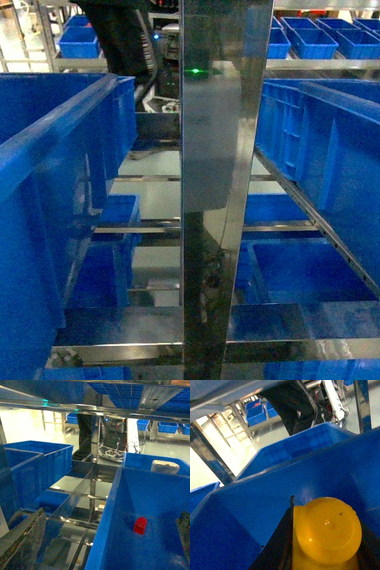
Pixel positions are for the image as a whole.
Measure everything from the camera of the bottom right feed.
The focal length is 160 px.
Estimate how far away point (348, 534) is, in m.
0.062
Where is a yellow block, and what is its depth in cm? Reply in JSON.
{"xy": [328, 532], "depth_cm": 6.3}
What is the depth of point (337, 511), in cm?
6.7
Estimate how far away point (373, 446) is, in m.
0.284
